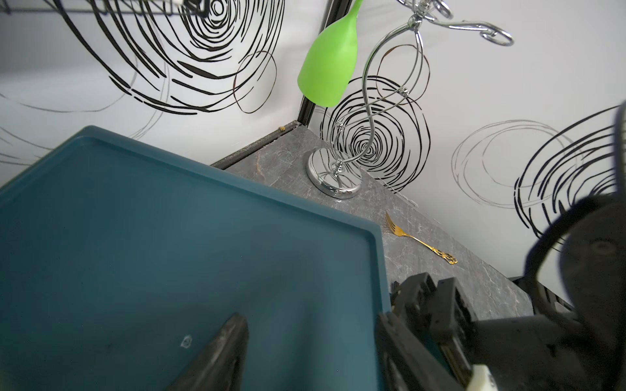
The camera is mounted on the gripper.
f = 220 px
[request] Is the separation between the chrome stand seen at (333, 170) and the tool tip below 30 centimeters? (Y/N)
[reply] N
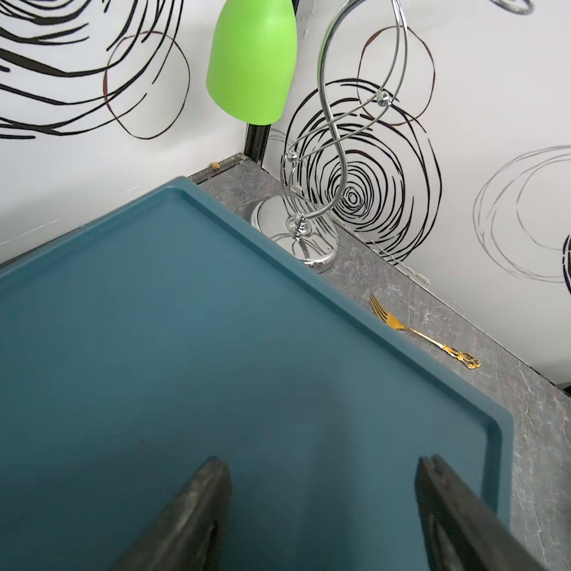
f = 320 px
[request] Is the separation between the chrome stand seen at (301, 231) and the tool tip below 70 centimeters? (Y/N)
[reply] Y
